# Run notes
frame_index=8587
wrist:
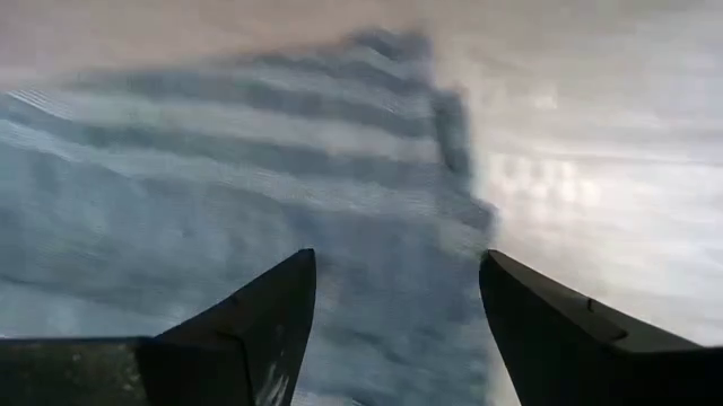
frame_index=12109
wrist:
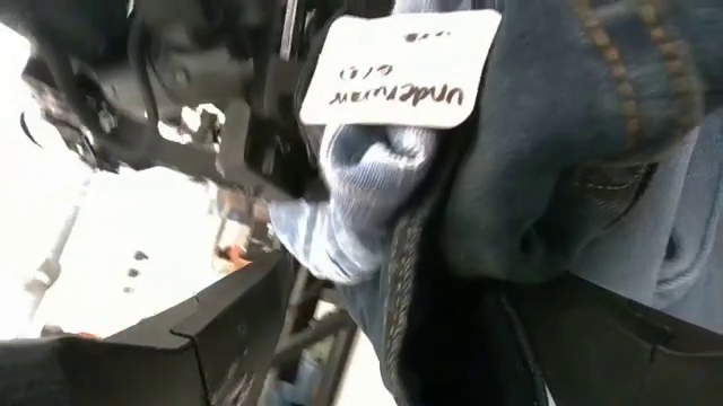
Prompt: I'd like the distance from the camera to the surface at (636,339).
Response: 2.4 inches.

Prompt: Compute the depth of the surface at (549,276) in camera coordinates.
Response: 3.3 inches.

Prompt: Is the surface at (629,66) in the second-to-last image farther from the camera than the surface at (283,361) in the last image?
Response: No.

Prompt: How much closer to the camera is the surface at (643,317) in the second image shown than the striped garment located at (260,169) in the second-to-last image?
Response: 2.8 inches.

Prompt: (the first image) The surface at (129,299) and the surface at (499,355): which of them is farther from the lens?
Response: The surface at (129,299).

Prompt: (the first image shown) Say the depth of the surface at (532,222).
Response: 4.9 inches.

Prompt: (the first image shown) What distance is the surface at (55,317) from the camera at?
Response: 5.9 inches.

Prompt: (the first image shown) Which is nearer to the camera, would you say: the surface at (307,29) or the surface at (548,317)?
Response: The surface at (548,317).

